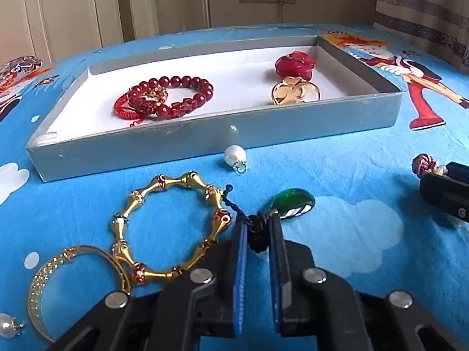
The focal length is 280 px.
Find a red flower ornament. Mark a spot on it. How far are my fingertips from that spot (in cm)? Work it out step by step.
Where the fingertips would meet: at (258, 227), depth ≈ 13.1 cm
Red flower ornament: at (295, 64), depth ≈ 26.2 cm
Forward = object depth − fingertip depth = 26.2 − 13.1 = 13.1 cm
Right of the fingertips ≈ 3.7 cm
Down from the fingertips ≈ -12.4 cm
Distance = √(forward² + right² + down²) = √(13.1² + 3.7² + (-12.4)²) = 18.4 cm
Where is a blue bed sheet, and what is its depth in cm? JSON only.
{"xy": [349, 138], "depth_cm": 20.3}
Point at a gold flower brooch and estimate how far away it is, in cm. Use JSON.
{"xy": [295, 91], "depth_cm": 22.8}
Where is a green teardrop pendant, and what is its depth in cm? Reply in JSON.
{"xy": [293, 203], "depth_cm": 14.6}
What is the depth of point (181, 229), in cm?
14.0
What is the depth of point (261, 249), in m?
0.118
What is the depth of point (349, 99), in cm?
18.6
